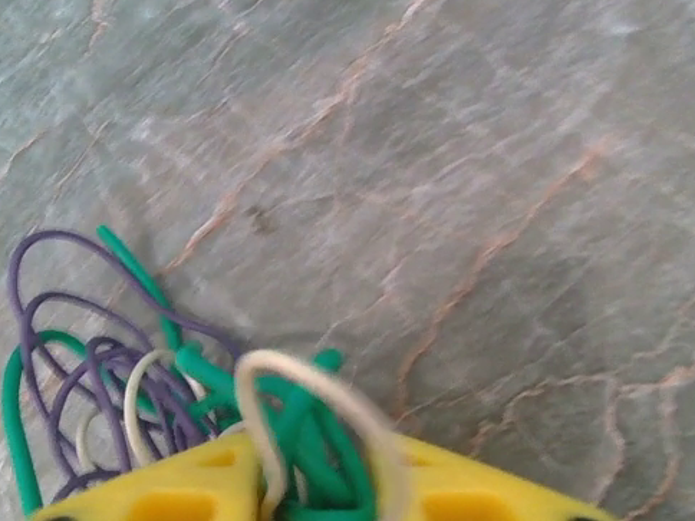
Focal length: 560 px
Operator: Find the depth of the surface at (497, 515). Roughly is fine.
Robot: Estimated at 7 cm.
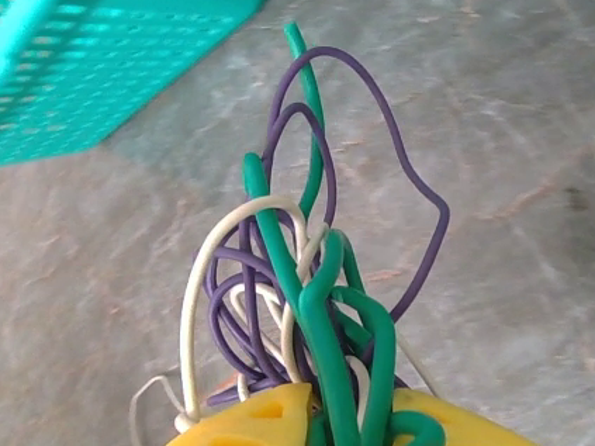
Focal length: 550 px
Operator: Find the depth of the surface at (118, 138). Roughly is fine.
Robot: Estimated at 36 cm.
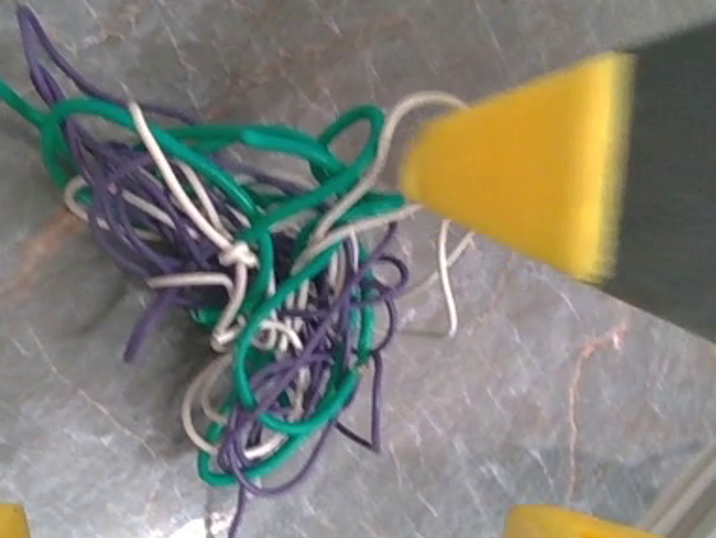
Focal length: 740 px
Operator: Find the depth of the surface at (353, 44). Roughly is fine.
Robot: Estimated at 24 cm.
